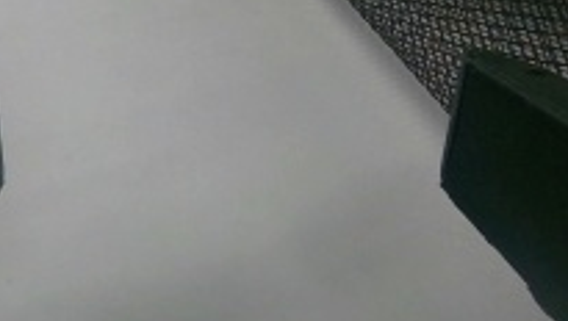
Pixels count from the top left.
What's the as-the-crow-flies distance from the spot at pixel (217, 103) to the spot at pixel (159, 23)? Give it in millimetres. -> 45 millimeters
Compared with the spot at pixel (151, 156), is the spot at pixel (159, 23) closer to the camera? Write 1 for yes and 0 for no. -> 0
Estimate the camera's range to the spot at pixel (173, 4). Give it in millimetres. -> 224 millimeters
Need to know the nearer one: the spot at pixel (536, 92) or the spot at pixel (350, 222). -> The spot at pixel (536, 92)
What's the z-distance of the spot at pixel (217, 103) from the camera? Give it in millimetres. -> 196 millimeters
